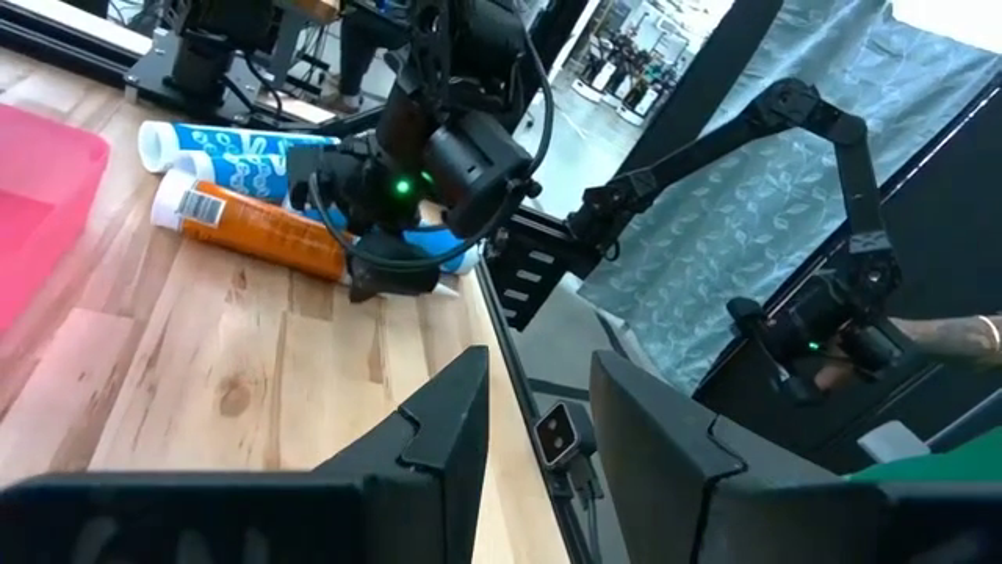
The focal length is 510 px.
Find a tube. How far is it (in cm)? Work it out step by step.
Pixel: (199, 210)
Endpoints: (247, 253), (265, 203)
Size in pixels = √((265 − 247)² + (253 − 203)²) = 53 px
Real size ≈ 4.9 cm
Distance from the camera = focal length × real size ÷ size in pixels = 510 × 4.9 ÷ 53 = 47.2 cm
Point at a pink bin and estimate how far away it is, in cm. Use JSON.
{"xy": [54, 155], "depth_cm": 38.0}
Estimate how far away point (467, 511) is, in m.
0.08
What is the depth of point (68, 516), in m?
0.04
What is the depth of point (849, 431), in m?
1.86
